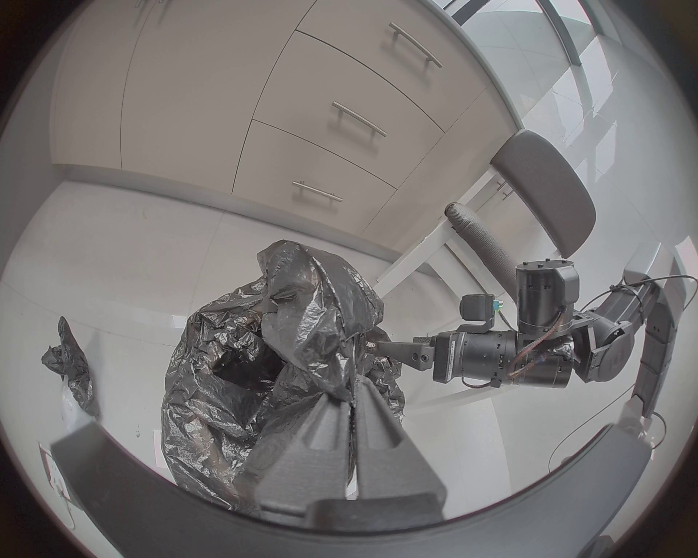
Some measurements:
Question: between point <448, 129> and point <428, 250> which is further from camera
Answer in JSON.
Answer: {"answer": "point <448, 129>"}

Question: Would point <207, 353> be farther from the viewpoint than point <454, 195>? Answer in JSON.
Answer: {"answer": false}

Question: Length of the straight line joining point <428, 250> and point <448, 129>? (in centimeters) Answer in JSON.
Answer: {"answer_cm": 42.3}

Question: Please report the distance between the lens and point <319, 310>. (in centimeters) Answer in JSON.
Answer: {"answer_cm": 7.2}

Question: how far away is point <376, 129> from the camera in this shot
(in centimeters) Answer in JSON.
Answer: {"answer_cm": 37.6}

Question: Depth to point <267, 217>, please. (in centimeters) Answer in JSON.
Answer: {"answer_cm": 63.0}

